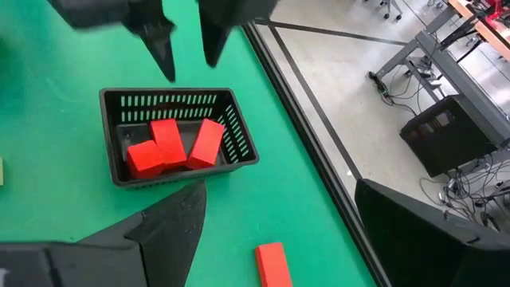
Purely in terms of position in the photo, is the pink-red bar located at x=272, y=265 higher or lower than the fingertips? lower
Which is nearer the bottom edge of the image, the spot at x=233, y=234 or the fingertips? the spot at x=233, y=234
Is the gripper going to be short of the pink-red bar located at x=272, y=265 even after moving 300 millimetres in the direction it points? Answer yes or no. no
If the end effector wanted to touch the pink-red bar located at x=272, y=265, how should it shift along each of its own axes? right 5 millimetres, down 160 millimetres, forward 116 millimetres
